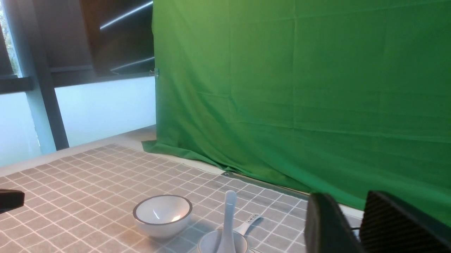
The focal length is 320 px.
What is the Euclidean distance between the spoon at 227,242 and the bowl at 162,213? around 0.220 metres
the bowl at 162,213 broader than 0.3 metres no
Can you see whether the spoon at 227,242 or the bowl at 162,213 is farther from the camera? the bowl
